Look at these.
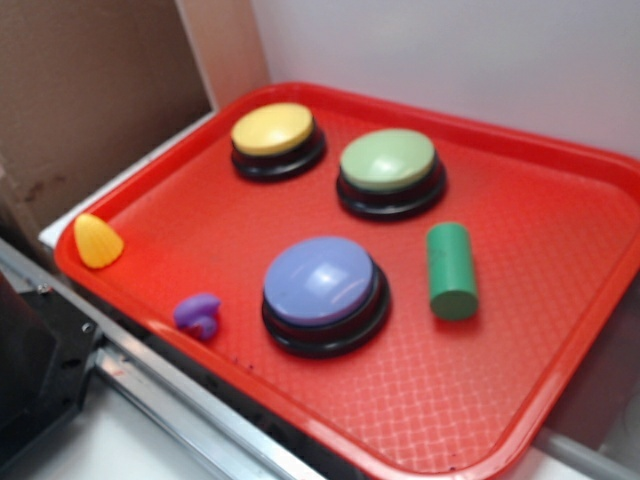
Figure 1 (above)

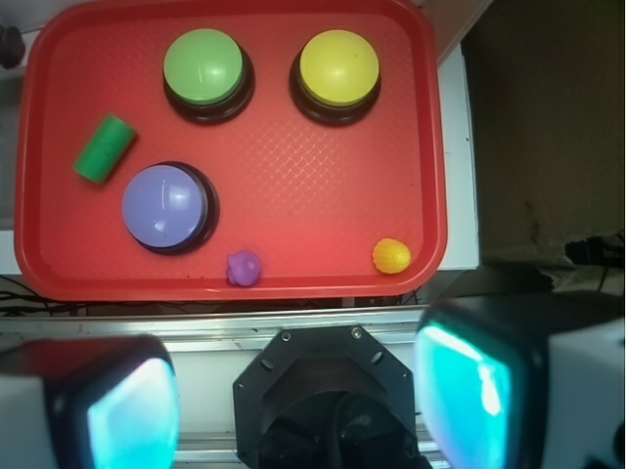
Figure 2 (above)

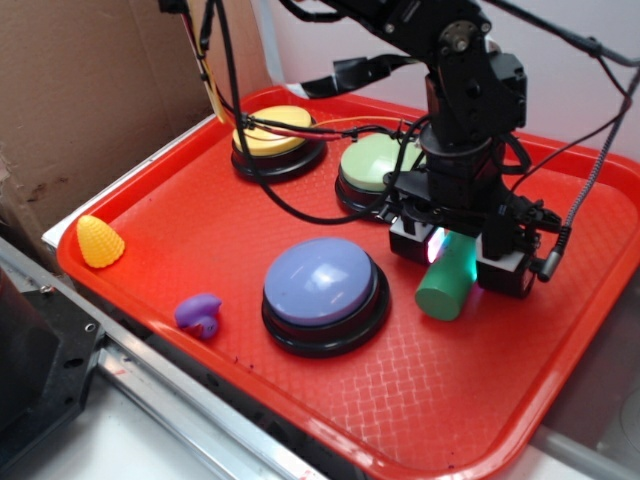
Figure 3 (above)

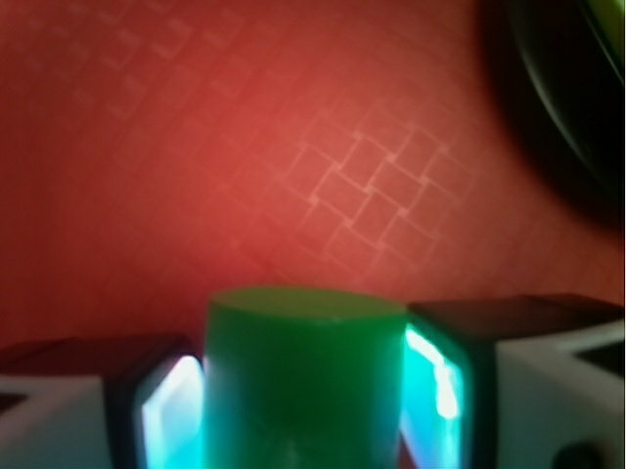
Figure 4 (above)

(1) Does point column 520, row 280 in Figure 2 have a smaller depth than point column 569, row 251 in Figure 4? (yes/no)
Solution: no
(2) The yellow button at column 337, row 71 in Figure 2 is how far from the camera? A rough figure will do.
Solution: roughly 0.28 m
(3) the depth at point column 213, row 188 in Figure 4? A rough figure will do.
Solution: roughly 0.07 m
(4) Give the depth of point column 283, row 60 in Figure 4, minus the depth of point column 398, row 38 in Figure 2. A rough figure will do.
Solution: -0.25 m
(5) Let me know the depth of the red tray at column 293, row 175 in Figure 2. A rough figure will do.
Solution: roughly 0.31 m
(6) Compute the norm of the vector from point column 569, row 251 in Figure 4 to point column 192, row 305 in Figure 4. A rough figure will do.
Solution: roughly 0.08 m
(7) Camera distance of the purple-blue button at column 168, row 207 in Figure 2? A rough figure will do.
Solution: roughly 0.28 m
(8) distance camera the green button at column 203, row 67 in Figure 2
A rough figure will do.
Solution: roughly 0.28 m
